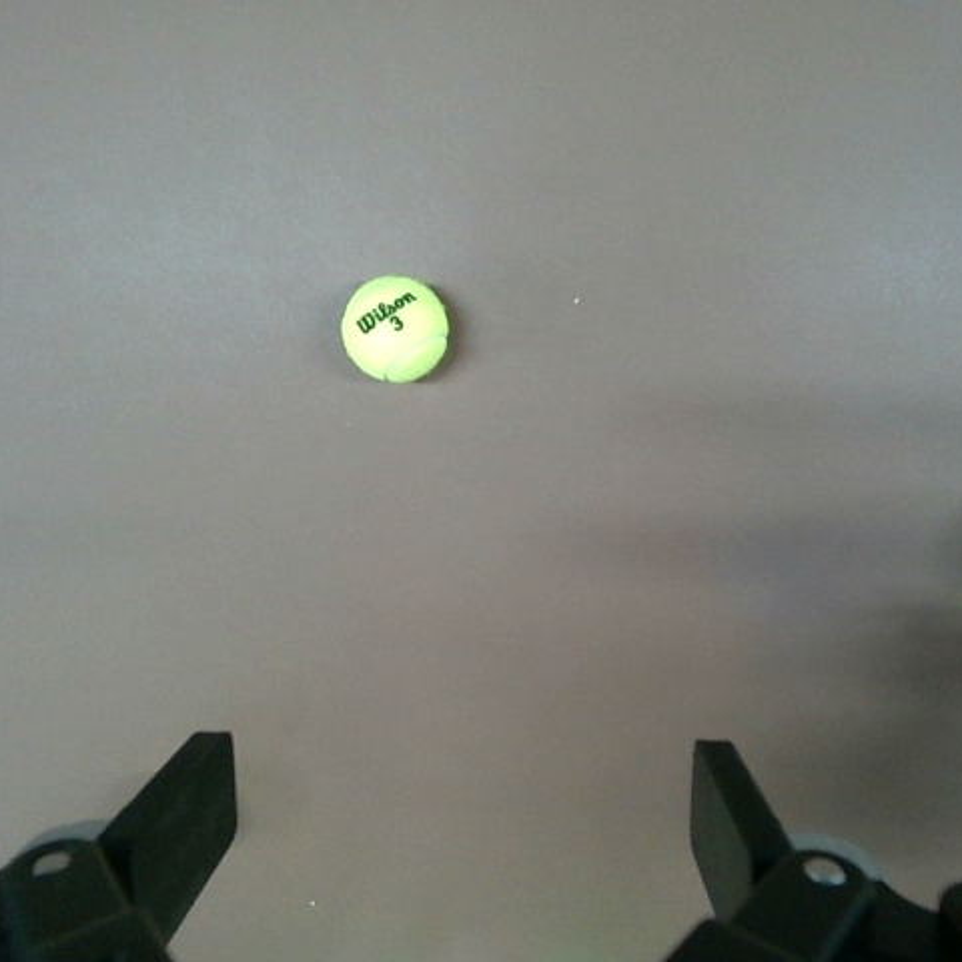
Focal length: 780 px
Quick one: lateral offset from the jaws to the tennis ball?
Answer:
6.5 cm to the left.
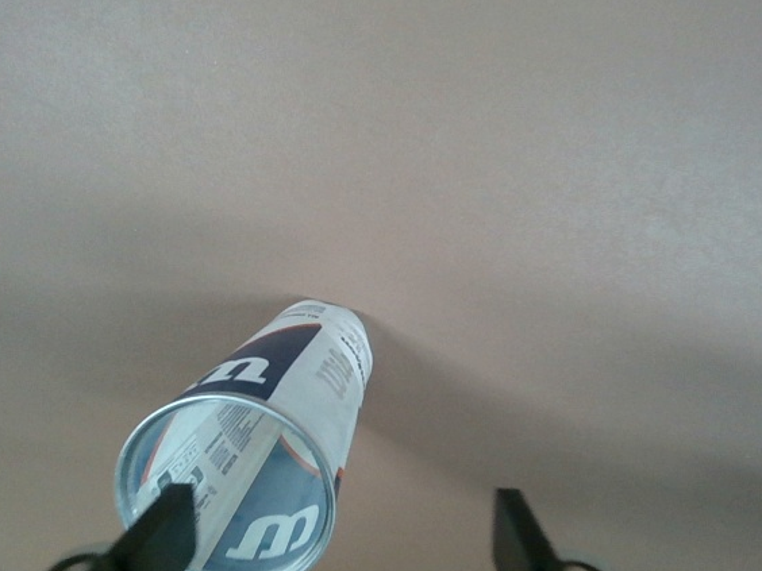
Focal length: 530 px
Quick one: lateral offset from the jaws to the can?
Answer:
4.8 cm to the left.
